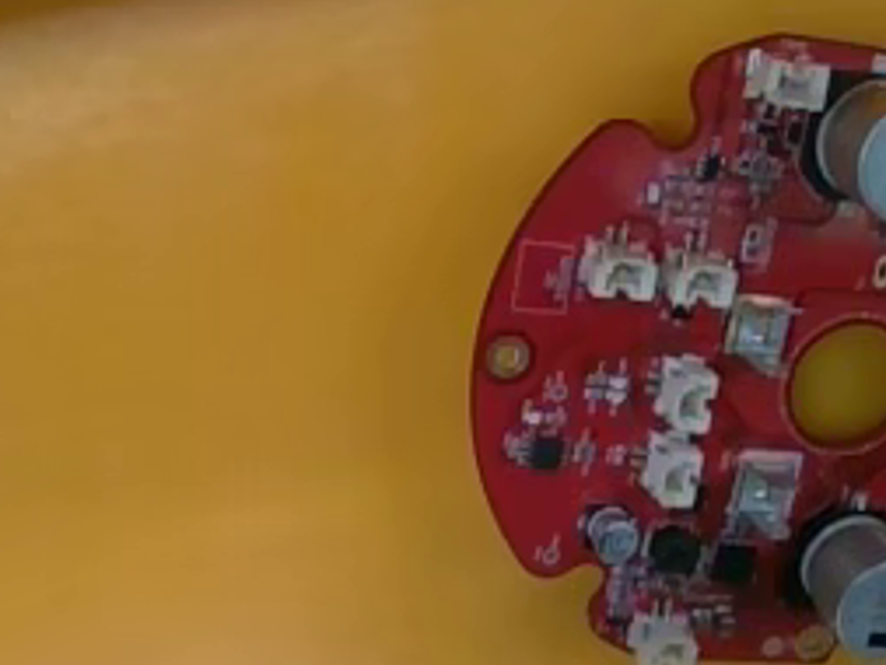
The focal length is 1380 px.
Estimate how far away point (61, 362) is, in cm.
19.9
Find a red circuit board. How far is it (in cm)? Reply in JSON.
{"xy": [565, 404], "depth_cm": 18.7}
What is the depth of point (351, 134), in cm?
18.7
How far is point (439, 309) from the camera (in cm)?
19.6
